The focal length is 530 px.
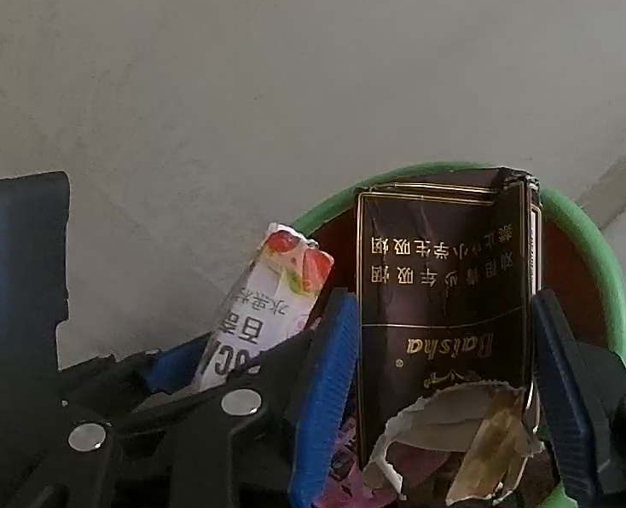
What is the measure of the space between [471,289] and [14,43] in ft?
1.026

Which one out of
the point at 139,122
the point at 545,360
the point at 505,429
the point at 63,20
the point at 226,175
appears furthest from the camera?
the point at 226,175

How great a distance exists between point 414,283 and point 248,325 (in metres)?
0.113

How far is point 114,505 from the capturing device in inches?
2.81

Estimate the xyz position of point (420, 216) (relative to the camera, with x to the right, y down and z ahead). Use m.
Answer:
(0.025, -0.009, 0.121)

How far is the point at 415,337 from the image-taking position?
0.119 m

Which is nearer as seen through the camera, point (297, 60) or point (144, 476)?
point (144, 476)

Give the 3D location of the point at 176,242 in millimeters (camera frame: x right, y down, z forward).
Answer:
(-113, -7, 425)

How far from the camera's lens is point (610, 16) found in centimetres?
46.6

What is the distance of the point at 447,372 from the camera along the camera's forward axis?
11.7cm

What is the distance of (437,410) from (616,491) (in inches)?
2.28

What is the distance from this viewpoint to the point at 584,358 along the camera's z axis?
86 mm

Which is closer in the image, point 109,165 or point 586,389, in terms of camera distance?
point 586,389

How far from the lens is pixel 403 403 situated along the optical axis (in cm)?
11.9

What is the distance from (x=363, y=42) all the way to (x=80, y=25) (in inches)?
8.40

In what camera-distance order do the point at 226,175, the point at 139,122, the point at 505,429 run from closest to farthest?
the point at 505,429, the point at 139,122, the point at 226,175

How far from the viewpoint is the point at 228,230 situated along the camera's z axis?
0.439 m

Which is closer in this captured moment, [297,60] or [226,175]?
[297,60]

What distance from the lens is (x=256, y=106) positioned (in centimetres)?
37.8

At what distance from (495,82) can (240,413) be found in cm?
46.0

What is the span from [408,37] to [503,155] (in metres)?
0.200

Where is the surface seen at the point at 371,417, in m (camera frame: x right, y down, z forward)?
(0.013, 0.039, 0.122)

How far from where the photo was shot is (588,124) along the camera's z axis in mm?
561
